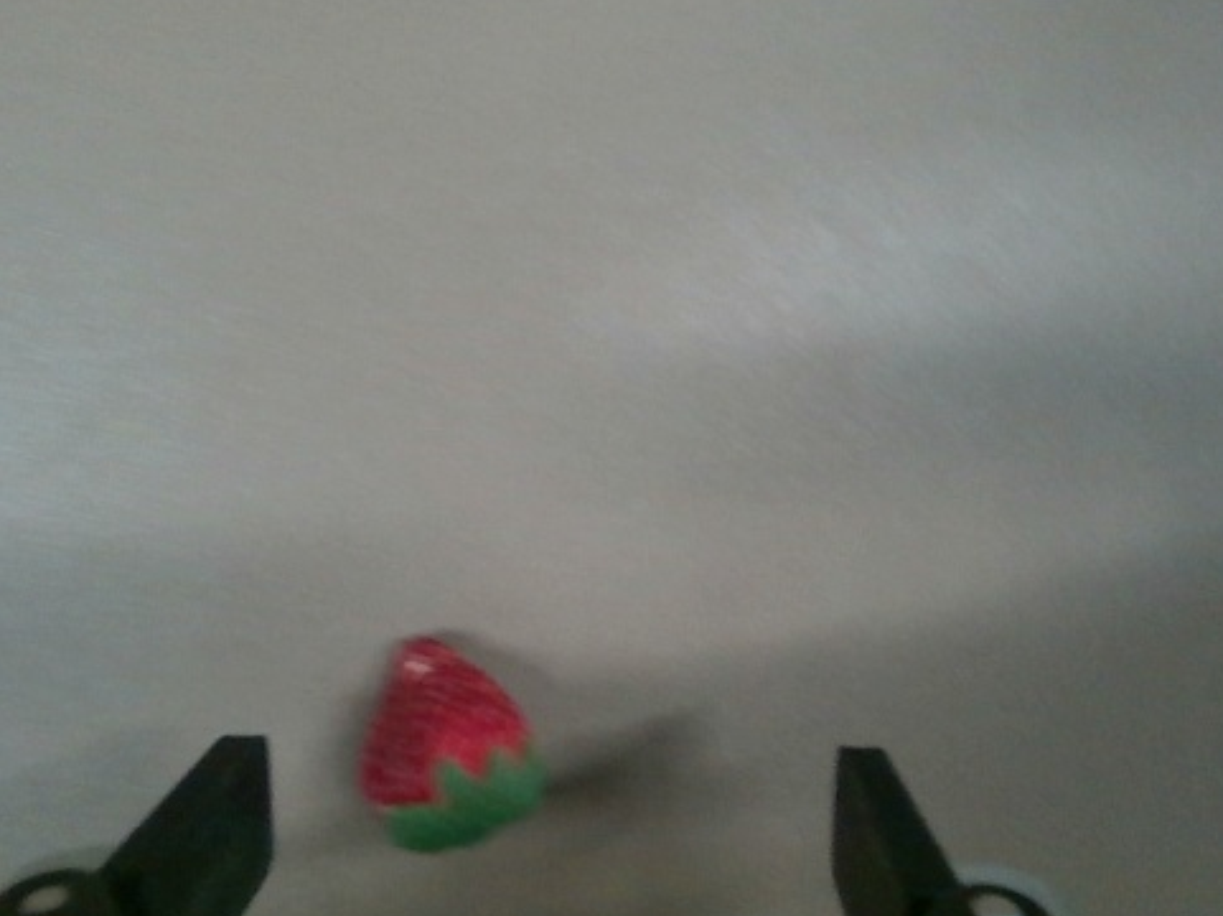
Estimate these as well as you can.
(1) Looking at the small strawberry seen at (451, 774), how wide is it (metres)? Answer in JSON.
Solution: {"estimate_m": 0.03}
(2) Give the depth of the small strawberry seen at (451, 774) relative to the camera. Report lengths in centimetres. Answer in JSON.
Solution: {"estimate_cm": 17}
